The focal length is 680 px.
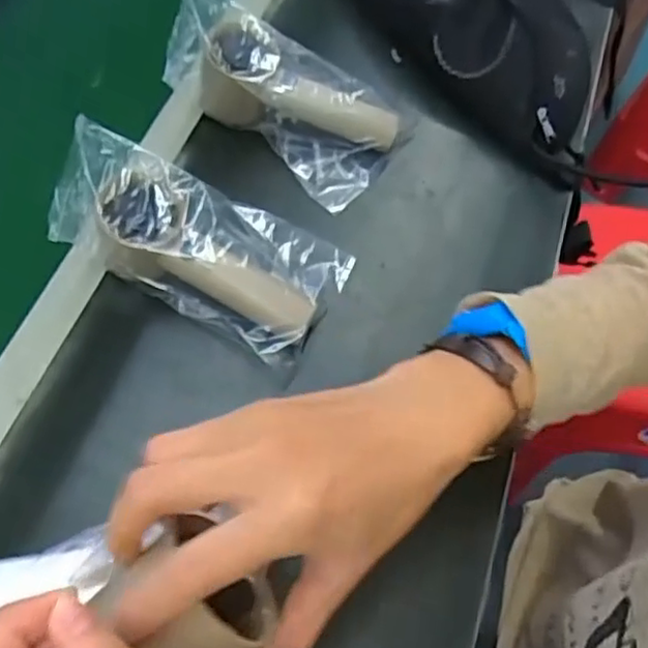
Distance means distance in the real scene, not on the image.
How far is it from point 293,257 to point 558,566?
0.299 meters

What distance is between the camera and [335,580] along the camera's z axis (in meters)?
0.268

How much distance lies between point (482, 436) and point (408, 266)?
23.8 centimetres

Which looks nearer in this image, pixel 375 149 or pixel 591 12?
pixel 375 149

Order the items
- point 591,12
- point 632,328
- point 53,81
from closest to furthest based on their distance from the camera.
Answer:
point 632,328, point 591,12, point 53,81

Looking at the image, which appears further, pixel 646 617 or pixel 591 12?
pixel 591 12

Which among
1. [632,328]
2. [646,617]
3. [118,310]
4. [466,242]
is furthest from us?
[466,242]

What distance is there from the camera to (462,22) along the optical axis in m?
0.570

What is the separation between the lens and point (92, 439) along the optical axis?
1.427 ft

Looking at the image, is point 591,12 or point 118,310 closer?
point 118,310

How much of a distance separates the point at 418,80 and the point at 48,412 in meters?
0.407

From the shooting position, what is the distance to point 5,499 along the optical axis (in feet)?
1.337

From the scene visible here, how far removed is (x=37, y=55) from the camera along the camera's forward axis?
85.2cm

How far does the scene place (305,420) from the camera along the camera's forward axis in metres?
0.268

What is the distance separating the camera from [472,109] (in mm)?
579

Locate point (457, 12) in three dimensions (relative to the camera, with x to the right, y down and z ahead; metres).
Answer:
(0.112, -0.261, 0.574)

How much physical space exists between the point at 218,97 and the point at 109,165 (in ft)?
0.478

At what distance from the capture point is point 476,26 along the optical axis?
568 millimetres

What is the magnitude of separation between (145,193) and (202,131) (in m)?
0.125

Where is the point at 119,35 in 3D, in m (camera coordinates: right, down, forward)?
(-0.266, -0.375, 0.890)

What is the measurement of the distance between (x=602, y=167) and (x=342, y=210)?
41.64 inches

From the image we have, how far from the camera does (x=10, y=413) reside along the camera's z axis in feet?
1.405

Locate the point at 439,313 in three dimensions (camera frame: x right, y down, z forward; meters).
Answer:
(0.086, -0.008, 0.509)
